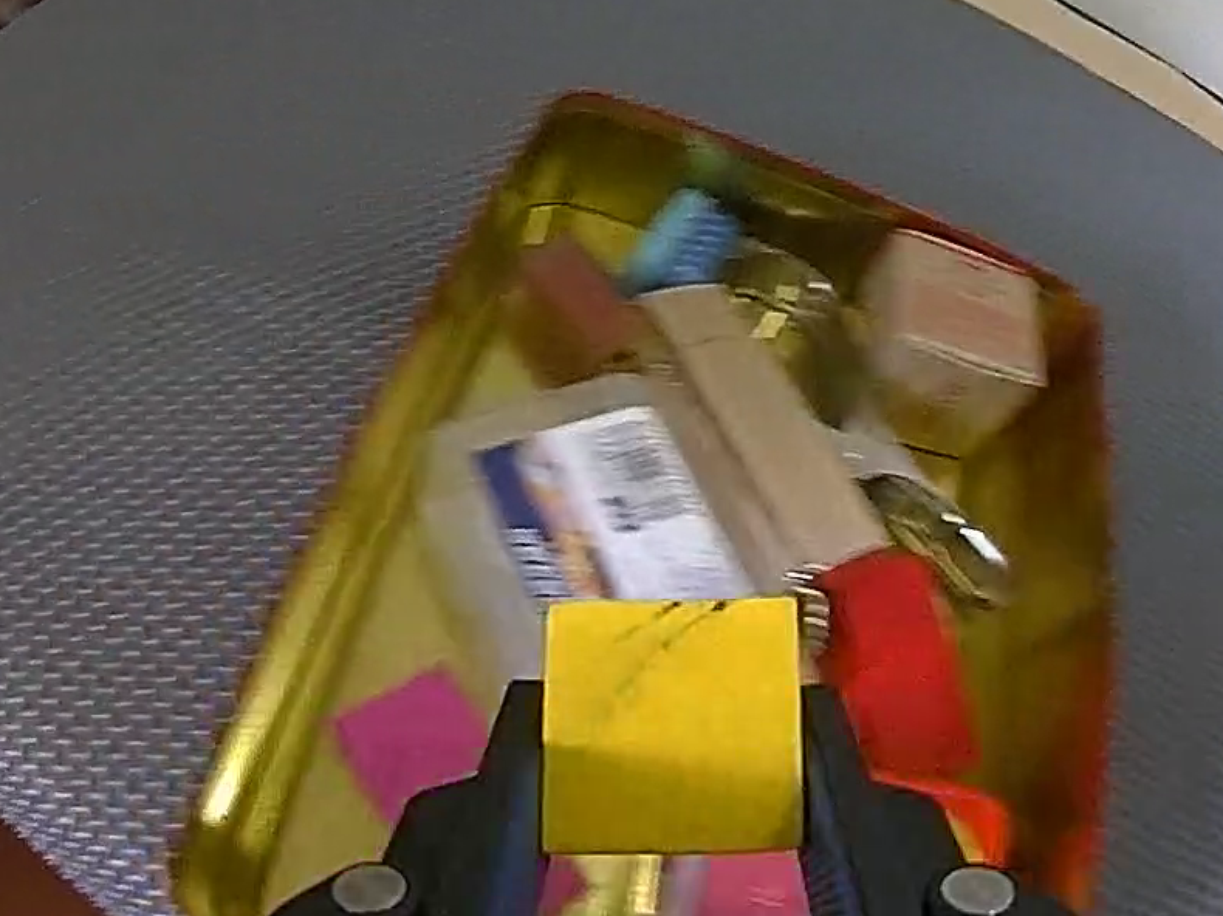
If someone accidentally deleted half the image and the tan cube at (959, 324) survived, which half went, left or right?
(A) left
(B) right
A
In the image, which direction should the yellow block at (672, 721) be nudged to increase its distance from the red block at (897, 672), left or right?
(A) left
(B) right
A
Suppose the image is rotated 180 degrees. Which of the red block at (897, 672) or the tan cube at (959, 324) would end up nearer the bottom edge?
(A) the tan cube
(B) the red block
A
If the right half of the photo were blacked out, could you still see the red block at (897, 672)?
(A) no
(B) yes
A
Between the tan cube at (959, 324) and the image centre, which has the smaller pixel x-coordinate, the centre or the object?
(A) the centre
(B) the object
A
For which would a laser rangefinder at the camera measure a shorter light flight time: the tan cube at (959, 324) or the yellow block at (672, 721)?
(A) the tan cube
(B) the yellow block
B
